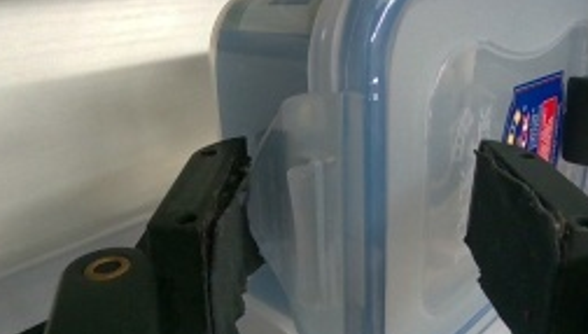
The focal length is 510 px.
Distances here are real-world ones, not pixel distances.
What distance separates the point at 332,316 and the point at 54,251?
8.8cm

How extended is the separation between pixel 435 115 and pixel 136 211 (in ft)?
0.32

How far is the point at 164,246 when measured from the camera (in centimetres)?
7.4

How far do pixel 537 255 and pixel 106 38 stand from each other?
14.7 centimetres

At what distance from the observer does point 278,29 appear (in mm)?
96

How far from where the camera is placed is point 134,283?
67 mm

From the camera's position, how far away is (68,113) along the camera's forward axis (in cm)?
15.2

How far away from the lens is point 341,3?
0.08 meters

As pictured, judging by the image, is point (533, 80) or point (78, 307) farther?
point (533, 80)

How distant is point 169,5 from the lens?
0.19 metres

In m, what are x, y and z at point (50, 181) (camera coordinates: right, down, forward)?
(-0.067, 0.004, 0.142)

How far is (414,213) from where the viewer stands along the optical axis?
3.75 inches

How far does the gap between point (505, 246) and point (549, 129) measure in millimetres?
73

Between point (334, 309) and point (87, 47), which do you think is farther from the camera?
point (87, 47)

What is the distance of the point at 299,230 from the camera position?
8.9cm

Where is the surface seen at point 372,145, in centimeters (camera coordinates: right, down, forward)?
(1.3, -0.3, 8.2)

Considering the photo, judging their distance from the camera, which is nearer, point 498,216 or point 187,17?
point 498,216

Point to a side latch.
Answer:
[316, 199]
